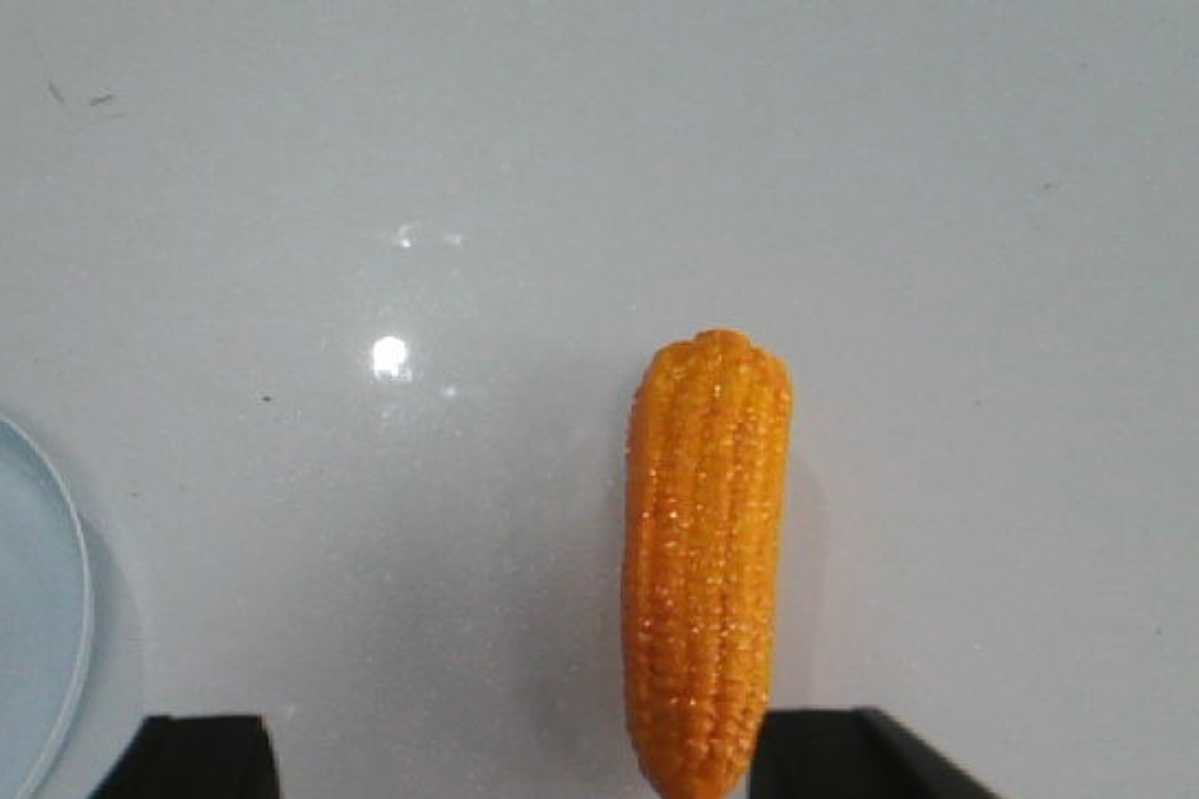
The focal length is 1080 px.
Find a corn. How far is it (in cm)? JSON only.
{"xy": [707, 439], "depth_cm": 29.8}
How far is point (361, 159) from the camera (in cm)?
40.8
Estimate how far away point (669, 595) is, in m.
0.286
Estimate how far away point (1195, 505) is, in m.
0.320
